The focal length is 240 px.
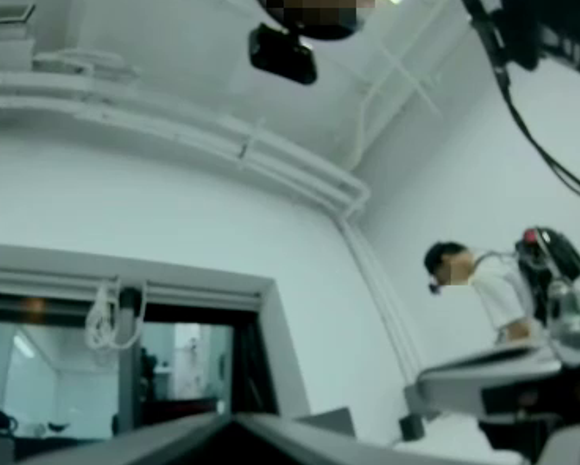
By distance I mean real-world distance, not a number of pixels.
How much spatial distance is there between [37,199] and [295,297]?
4.981ft

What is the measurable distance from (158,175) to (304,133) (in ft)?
5.574

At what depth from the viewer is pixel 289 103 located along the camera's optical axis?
7.772 feet

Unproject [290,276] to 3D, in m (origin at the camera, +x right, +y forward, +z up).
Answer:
(0.010, 1.489, -0.273)

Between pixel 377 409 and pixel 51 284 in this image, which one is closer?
pixel 51 284

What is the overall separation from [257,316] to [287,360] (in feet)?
1.234

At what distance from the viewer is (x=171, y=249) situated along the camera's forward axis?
107.4 centimetres

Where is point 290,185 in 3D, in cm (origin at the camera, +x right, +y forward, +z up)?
(1.2, 219.7, 42.3)

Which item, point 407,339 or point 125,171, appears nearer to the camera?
point 125,171

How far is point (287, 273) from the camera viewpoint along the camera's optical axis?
4.881 ft

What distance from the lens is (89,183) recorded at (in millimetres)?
1068

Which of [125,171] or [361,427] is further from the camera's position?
[125,171]

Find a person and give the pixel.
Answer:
(486,289)

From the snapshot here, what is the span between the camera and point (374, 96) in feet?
8.847

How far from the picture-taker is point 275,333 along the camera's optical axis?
124.0 centimetres

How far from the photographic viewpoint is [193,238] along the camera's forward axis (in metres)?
1.218

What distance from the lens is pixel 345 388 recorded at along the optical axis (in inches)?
43.94

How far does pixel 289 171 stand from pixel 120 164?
4.292ft
